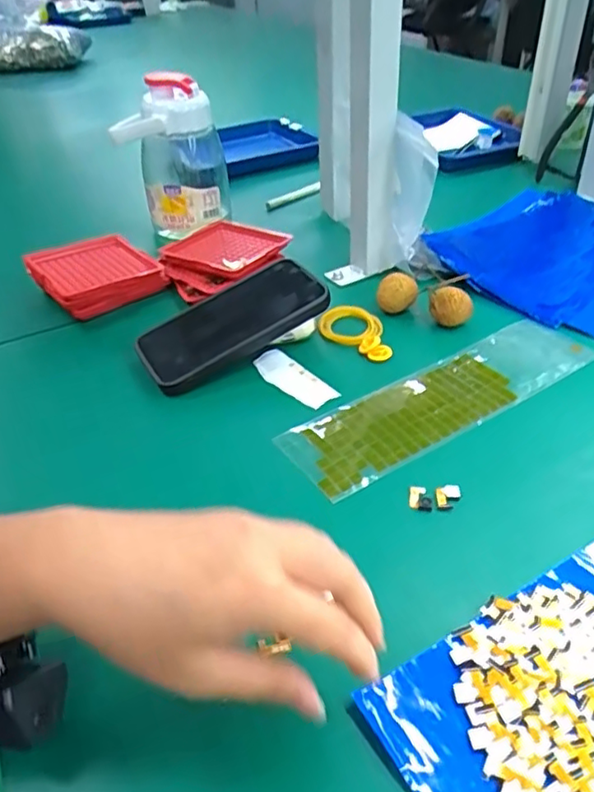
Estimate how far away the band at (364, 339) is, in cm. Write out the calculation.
Edges: (319, 318), (392, 354)
Actual size ≈ 7.1 cm
Size in the image = sqrt((392 - 319)^2 + (354 - 318)^2) = 81 px
Focal length ≈ 610 px
Distance from the camera = focal length * actual size / size in the image = 610 * 7.1 / 81 = 53.5 cm
